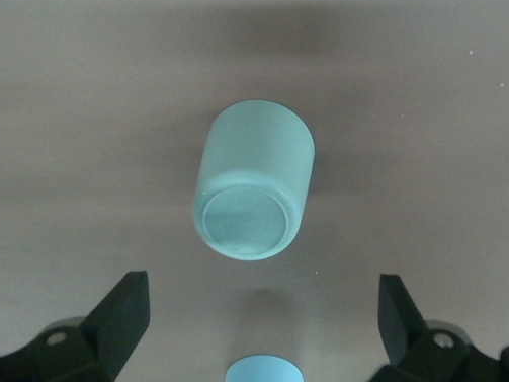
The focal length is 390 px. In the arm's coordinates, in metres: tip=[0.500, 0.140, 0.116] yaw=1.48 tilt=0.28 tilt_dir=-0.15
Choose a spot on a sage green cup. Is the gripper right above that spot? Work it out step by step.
Sage green cup: at (253, 192)
Spot straight below the gripper: (273, 225)
Offset right in the picture ~ -0.009 m
Offset up in the picture ~ 0.020 m
Picture right, in the arm's axes = (cos(yaw), sin(yaw)) = (cos(1.48), sin(1.48)) = (0.091, 0.996)
Picture up, in the arm's axes = (-sin(yaw), cos(yaw)) = (-0.996, 0.091)
Move = offset right * picture right + offset up * picture up = -0.009 * (0.091, 0.996) + 0.020 * (-0.996, 0.091) = (-0.021, -0.007) m
Target = tip + move = (0.500, 0.140) + (-0.021, -0.007) = (0.479, 0.133) m
Length of the move = sqrt((-0.021)**2 + (-0.007)**2) = 0.022 m
Lined up (within 0.02 m)? 0.022 >= 0.02, so no
